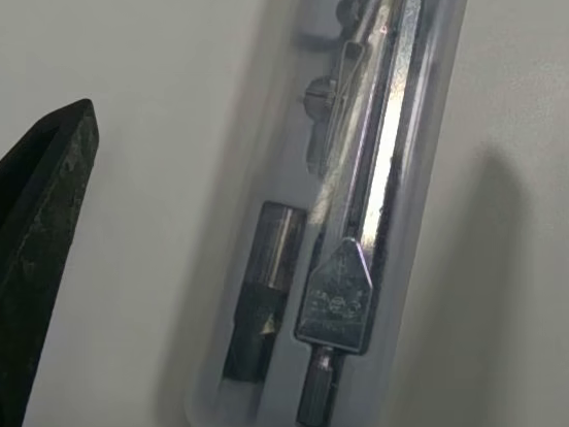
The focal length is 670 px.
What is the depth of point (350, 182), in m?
0.142
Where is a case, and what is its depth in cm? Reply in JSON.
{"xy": [292, 379], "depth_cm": 13.2}
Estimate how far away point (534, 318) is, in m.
0.148
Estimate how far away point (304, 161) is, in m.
0.144
